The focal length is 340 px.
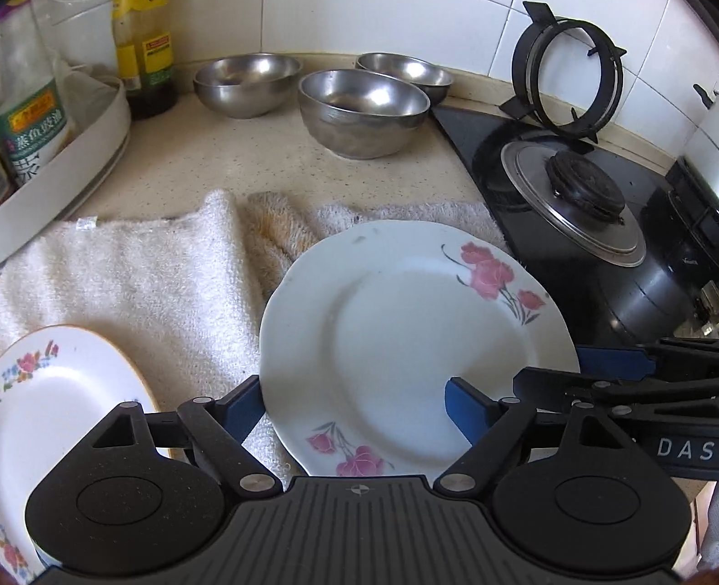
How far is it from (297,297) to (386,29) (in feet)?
1.258

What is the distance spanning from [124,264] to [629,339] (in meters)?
0.368

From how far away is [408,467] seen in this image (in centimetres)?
13.0

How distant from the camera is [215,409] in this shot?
100 mm

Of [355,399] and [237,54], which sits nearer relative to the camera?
[355,399]

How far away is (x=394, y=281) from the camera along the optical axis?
0.626 feet

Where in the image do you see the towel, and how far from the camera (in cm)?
[133,278], 17.8 cm

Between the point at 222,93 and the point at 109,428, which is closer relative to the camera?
the point at 109,428

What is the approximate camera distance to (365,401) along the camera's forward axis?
14.9 cm

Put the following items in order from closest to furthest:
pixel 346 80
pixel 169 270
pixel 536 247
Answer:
pixel 169 270 < pixel 536 247 < pixel 346 80

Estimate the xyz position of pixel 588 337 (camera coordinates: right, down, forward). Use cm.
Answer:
(16.0, 3.0, 19.7)

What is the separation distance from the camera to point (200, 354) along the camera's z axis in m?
0.156

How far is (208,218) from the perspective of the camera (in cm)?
18.7

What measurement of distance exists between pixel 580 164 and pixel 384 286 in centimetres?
29.3

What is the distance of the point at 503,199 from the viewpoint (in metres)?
0.269

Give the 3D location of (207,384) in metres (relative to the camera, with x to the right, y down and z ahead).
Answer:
(-0.073, 0.044, 0.148)

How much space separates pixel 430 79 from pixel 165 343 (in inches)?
15.31

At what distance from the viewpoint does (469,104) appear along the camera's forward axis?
0.410 m
